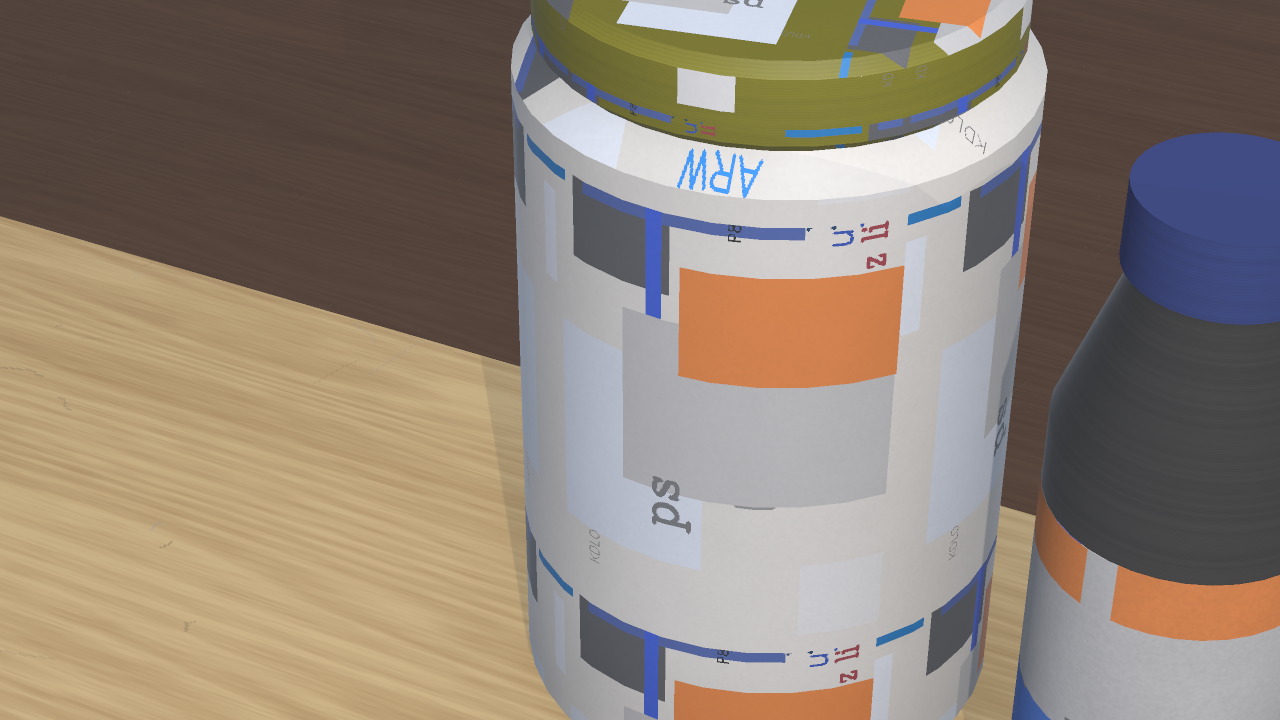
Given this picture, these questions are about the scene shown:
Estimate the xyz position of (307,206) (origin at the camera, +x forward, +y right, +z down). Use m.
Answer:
(2.168, -0.284, -0.131)

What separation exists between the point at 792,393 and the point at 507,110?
1930 mm

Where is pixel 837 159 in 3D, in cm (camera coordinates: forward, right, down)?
(36.9, 2.9, -2.9)

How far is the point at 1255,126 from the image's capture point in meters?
2.278

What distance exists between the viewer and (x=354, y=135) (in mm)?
2263

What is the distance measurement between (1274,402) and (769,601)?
3.71 inches

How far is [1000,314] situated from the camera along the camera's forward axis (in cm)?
40.3

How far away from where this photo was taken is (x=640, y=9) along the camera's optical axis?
14.68 inches

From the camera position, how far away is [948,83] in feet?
1.211

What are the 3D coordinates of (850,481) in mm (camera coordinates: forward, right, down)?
(400, 33, 19)

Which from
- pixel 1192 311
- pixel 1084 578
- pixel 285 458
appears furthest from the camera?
pixel 285 458

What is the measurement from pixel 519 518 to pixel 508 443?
2.5 centimetres

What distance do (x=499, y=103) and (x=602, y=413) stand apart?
1.925 meters

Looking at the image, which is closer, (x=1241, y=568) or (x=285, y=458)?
(x=1241, y=568)

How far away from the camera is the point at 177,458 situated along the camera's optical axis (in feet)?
1.716

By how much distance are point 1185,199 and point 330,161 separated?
1.913 m

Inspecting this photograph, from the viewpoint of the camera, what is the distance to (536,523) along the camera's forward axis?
0.440 meters

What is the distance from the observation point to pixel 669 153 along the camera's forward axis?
37.2 centimetres

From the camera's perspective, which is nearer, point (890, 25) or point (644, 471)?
point (890, 25)

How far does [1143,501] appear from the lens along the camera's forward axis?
0.364 meters

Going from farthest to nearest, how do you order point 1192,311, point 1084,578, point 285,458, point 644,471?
point 285,458
point 644,471
point 1084,578
point 1192,311

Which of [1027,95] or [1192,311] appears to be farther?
[1027,95]

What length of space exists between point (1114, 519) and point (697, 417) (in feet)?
0.218
